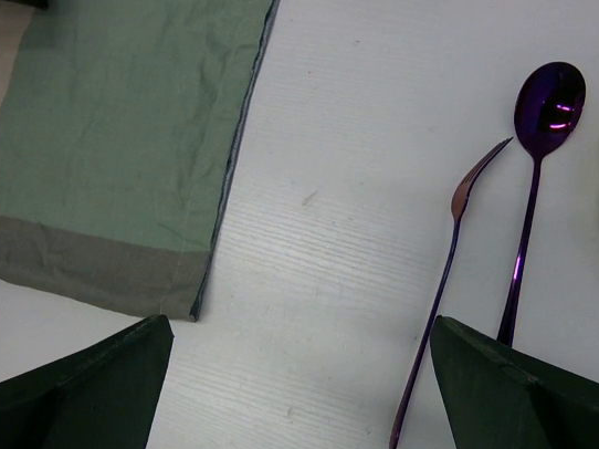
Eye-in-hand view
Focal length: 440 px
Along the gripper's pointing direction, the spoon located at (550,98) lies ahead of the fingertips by 16 cm.
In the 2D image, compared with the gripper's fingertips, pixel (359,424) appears lower.
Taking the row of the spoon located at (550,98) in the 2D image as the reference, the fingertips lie below it.
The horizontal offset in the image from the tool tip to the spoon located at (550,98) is 15 cm right.
